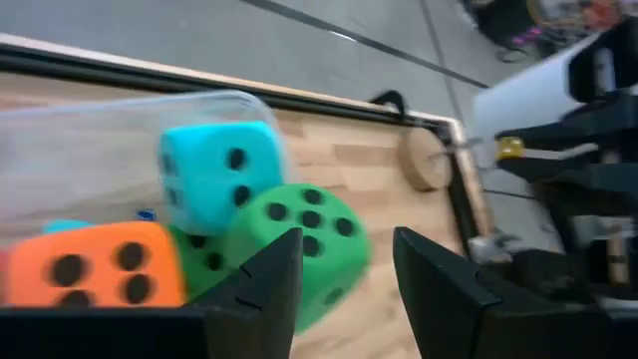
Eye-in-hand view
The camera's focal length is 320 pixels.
If you had to point to where the teal die seen at (222, 165) isn't, would you point left or right of centre?
Answer:
Right.
Trimming the picture strip by strip from its bottom, does the bright green die seen at (293, 205) survive longer than the orange die seen at (107, 264)?
Answer:
Yes.
After the teal die seen at (222, 165) and the orange die seen at (107, 264) trade places, the teal die seen at (222, 165) ends up on which side of where it started in the image, right or left?
Answer:
Left.
Measured horizontally, which is nearer the right border of the photo: the bright green die seen at (293, 205) or the orange die seen at (107, 264)?
Answer:
The bright green die.
